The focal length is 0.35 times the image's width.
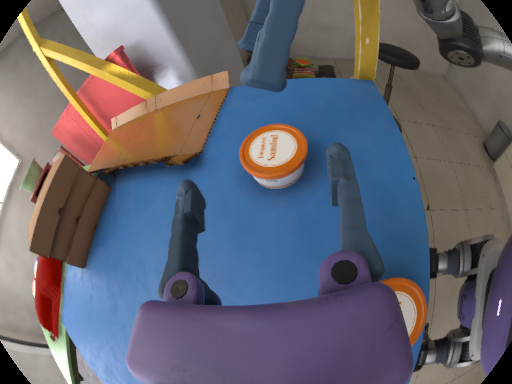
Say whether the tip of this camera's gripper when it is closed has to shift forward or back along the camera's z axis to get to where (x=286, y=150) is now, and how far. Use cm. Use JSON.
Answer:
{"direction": "forward", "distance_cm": 9.9}

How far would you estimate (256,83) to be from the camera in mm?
99

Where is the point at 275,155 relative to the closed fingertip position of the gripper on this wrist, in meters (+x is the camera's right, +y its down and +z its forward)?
(0.023, -0.036, 0.100)

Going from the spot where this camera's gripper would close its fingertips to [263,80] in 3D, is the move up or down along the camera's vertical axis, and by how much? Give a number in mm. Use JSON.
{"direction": "up", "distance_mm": 57}

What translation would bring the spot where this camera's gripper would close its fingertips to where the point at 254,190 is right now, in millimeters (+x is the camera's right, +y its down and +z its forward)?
(-6, 10, 139)

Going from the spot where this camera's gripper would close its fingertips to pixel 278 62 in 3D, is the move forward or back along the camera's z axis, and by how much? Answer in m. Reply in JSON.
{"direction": "back", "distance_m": 0.047}

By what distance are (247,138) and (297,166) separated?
93 mm

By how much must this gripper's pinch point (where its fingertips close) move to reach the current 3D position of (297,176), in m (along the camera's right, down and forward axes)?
(0.056, -0.009, 0.116)

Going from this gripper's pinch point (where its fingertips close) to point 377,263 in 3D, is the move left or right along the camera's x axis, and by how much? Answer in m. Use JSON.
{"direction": "right", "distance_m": 0.040}

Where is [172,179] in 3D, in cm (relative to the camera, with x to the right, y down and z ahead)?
(-17.1, -2.6, 33.7)

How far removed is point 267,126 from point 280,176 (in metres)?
0.094

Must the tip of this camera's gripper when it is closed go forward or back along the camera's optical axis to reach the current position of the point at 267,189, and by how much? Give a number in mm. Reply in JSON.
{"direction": "forward", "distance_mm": 134}

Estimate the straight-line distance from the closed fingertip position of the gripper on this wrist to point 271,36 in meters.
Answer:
0.098

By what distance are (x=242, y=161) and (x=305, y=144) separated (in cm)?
9.0

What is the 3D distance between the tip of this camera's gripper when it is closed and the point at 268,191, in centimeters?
13.3

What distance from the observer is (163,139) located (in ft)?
1.364

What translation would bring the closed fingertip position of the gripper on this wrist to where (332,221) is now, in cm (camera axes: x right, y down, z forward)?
(9.8, 5.2, 8.5)

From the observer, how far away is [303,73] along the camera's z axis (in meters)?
1.458

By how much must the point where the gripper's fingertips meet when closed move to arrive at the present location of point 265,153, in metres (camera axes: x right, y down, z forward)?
(0.010, -0.040, 0.106)

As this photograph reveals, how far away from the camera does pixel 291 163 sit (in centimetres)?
22.3
